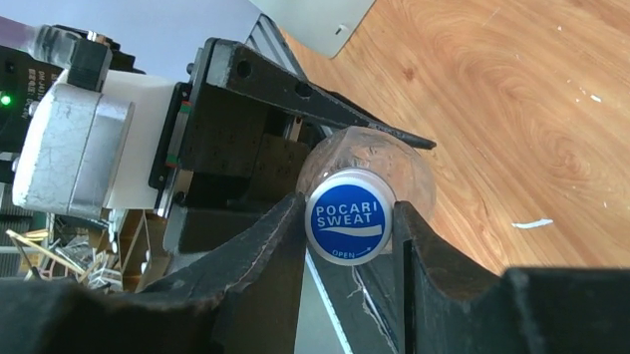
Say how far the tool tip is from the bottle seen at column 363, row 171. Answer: 0.018 m.
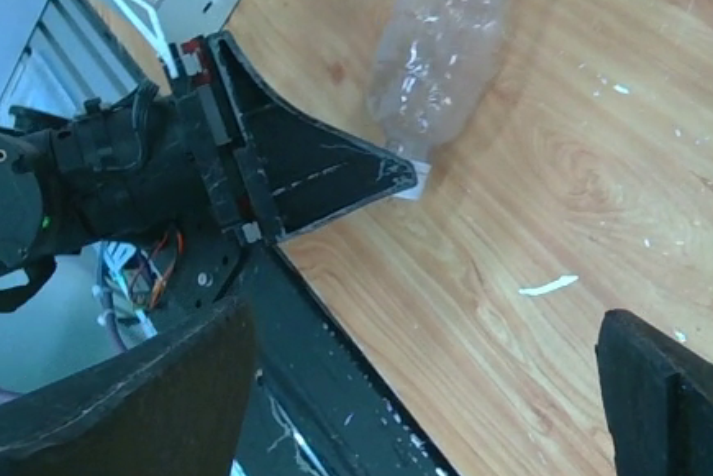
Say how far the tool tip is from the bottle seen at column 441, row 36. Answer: 0.289 m.
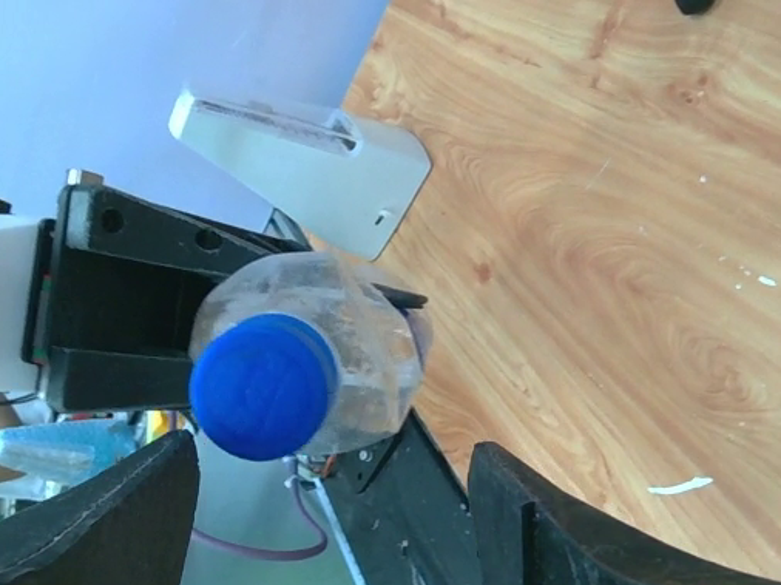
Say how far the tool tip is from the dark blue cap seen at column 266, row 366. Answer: 0.026 m.
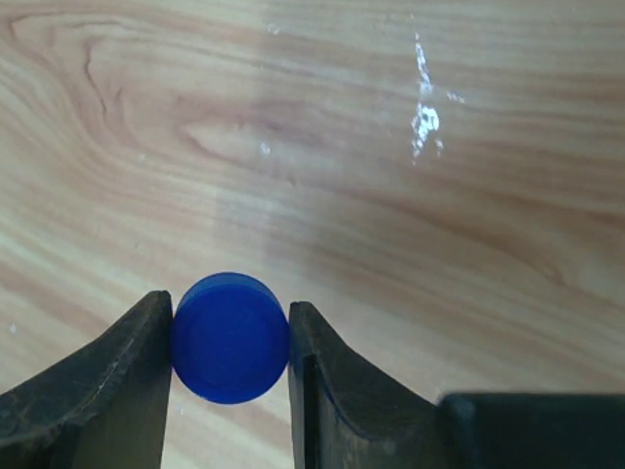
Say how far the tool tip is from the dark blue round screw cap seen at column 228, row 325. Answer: 0.017 m.
